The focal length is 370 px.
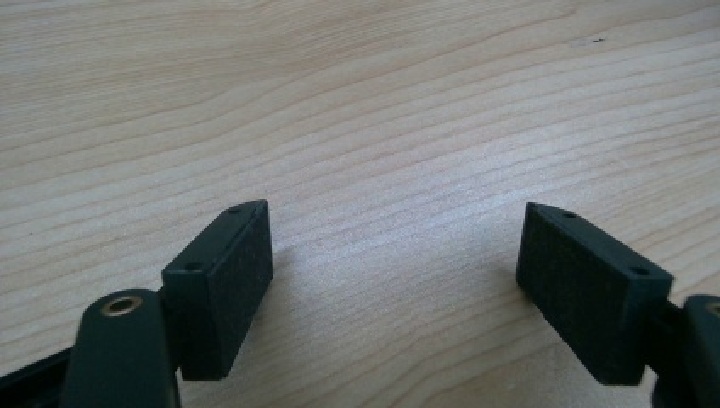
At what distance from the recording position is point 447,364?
0.097 metres

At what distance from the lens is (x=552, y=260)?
79 mm

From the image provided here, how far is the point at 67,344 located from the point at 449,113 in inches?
5.47

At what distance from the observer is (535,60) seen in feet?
0.496

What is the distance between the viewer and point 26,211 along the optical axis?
11.7 cm

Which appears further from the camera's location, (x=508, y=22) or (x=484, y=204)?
(x=508, y=22)

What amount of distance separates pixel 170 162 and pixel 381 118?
0.076 m

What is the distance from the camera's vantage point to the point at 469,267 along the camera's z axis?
0.360 ft

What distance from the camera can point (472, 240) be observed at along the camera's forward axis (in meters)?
0.114

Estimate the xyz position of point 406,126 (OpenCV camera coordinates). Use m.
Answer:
(0.017, -0.028, 0.134)

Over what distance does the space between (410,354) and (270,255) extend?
45 millimetres

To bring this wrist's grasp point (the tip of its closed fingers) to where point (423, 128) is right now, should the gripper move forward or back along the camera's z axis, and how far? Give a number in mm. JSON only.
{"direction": "forward", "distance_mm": 20}

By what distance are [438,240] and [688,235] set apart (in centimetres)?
7.9

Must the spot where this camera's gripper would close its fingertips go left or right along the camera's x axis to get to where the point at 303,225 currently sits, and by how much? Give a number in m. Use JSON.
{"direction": "left", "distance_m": 0.027}

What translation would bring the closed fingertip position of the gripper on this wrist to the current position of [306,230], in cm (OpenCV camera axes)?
(-2.6, 0.1, 0.2)

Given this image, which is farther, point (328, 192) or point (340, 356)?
point (328, 192)

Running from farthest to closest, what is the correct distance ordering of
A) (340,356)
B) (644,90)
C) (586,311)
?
(644,90) → (340,356) → (586,311)

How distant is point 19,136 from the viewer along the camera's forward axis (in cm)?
13.1

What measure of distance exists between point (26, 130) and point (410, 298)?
148 mm

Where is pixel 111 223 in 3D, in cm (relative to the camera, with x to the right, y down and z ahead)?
(-7.9, 0.6, 11.6)

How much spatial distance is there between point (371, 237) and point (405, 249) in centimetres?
1.1

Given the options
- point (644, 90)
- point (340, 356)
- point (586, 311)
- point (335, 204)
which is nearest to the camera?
point (586, 311)

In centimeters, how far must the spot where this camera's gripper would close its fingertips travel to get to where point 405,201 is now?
1.2

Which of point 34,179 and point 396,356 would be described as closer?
point 396,356

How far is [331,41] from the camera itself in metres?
0.156

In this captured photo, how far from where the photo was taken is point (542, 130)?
134 mm

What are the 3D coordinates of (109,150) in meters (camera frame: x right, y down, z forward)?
(-0.088, -0.019, 0.129)
